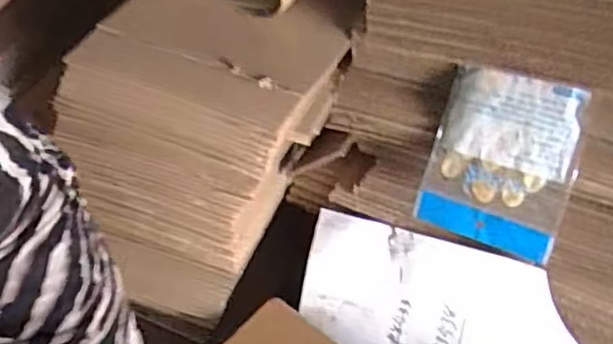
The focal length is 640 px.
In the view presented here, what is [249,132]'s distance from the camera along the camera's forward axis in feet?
2.179

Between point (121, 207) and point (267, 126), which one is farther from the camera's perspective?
point (121, 207)

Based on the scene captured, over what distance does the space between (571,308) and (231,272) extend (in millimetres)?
377

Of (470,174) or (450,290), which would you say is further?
(450,290)

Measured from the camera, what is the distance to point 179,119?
0.692 metres

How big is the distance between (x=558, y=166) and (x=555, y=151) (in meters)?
0.015

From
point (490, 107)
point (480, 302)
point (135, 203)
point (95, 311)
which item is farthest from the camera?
point (135, 203)

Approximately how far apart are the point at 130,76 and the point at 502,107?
40.3 cm

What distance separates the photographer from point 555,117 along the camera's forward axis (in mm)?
610

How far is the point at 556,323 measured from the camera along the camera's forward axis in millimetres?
672

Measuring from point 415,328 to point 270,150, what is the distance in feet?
0.899

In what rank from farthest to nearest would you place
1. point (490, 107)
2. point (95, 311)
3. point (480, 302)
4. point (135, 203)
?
point (135, 203) > point (480, 302) > point (490, 107) > point (95, 311)

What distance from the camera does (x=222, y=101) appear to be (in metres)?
0.678

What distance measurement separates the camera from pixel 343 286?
0.774 meters

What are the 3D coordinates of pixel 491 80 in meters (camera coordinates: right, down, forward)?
(0.182, -0.090, 0.628)

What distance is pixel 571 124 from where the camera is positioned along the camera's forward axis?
60.4 centimetres

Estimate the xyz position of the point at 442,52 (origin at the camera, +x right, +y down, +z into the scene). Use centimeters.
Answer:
(13.6, -12.0, 63.7)

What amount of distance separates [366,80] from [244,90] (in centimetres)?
13.9

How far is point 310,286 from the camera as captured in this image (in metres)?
0.790

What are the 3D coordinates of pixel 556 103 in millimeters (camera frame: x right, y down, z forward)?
(237, -65, 606)

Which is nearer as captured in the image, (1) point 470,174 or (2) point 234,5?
(1) point 470,174

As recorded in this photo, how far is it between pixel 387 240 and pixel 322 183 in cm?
12.7

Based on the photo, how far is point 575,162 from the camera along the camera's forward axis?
0.611 meters
